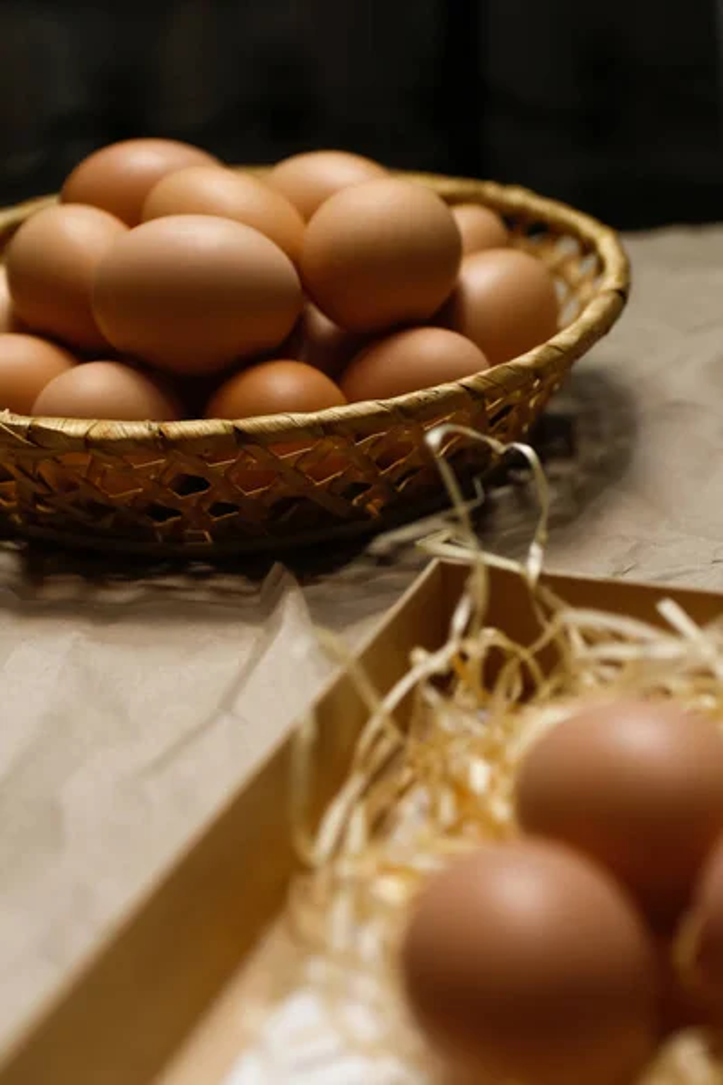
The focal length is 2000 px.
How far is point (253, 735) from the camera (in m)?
0.476
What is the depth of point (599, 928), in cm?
36.6
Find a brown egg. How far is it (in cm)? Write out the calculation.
Pixel: (196, 293)
Edge pixels: (94, 295), (300, 292)
Size in the image = sqrt((300 - 94)^2 + (295 - 292)^2) = 206 px
Physical size ≈ 5.6 cm
Depth = focal length * physical size / size in the image = 2000 * 5.6 / 206 = 54.4 cm
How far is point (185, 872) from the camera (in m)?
0.387
